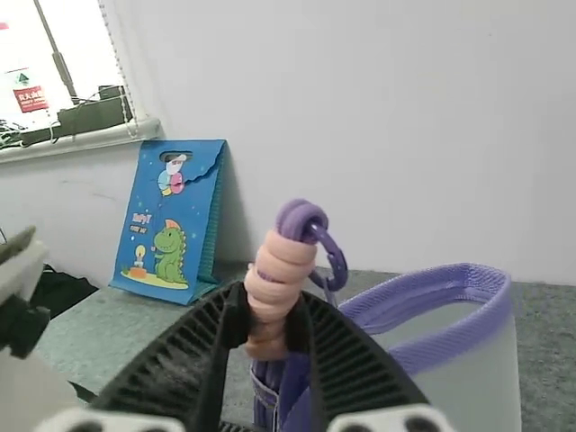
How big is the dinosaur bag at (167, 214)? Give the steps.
True size ≈ 27.0 cm
Edges: (161, 298), (174, 141)
Size in the image = √((174 - 161)² + (298 - 141)²) = 158 px
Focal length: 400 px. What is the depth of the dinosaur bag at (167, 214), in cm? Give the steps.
Distance from the camera = focal length × true size / size in the image = 400 × 27.0 / 158 = 68.4 cm
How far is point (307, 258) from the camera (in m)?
0.113
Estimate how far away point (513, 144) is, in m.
0.463
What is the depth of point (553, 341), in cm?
41.0
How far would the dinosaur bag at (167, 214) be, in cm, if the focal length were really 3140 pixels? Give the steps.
Distance from the camera = focal length × true size / size in the image = 3140 × 27.0 / 158 = 536.6 cm
